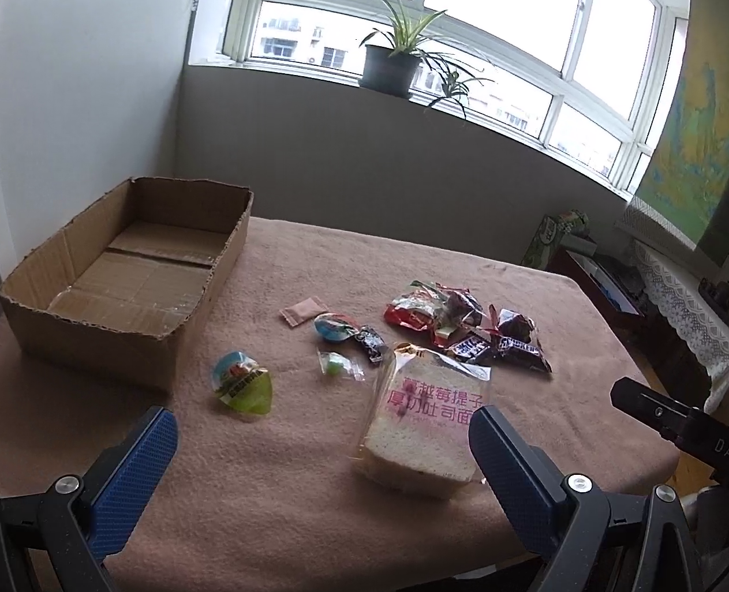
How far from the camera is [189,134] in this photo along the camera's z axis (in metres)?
0.74

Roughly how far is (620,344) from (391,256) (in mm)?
425

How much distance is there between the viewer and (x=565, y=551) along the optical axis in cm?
4.6

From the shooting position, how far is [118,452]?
69 mm

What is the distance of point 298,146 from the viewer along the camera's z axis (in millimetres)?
826

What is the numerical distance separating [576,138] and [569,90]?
1.025 ft

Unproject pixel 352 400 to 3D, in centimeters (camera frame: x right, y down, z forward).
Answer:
(-0.8, 8.3, 27.3)

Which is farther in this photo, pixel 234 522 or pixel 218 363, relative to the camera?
pixel 218 363

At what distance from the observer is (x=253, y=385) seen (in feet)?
0.78

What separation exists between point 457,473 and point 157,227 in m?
0.42

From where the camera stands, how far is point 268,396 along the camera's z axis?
23.8 centimetres

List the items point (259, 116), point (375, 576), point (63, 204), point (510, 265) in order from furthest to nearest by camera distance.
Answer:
point (259, 116) → point (510, 265) → point (63, 204) → point (375, 576)

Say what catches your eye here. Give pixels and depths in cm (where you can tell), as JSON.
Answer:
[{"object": "pink tablecloth", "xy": [272, 470], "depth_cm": 20.7}, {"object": "bagged sliced bread", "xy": [417, 431], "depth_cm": 22.6}, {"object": "green jelly cup", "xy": [244, 384], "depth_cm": 23.6}, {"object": "small clear-wrapped green candy", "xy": [337, 365]}, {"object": "pink sachet", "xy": [302, 311], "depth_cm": 34.0}, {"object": "blue-lidded jelly cup", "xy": [333, 326], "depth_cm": 31.3}]

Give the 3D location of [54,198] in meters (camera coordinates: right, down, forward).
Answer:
(-0.369, -0.124, 0.296)

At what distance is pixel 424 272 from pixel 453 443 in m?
0.29

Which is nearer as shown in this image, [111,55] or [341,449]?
[341,449]

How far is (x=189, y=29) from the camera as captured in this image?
577mm

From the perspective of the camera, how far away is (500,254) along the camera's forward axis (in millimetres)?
1132
